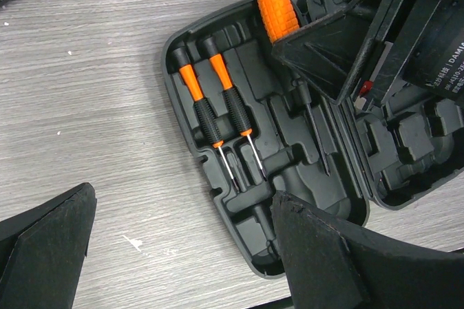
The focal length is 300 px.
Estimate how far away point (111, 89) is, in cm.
27.6
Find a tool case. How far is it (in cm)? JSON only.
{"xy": [401, 146], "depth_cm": 32.1}
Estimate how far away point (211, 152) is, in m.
0.27
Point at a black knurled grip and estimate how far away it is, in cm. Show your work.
Position in the image: (204, 112)
Edge pixels: (199, 100), (216, 143)
Size in the image = sqrt((216 - 199)^2 + (143 - 100)^2) = 46 px
Physical size ≈ 4.1 cm
Depth = focal length * physical size / size in the image = 300 * 4.1 / 46 = 26.7 cm
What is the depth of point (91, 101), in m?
0.27
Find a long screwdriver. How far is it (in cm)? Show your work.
Position in the image: (233, 98)
Edge pixels: (208, 38), (266, 180)
Size in the image = sqrt((266 - 208)^2 + (180 - 38)^2) = 153 px
Physical size ≈ 14.3 cm
Depth = focal length * physical size / size in the image = 300 * 14.3 / 153 = 28.0 cm
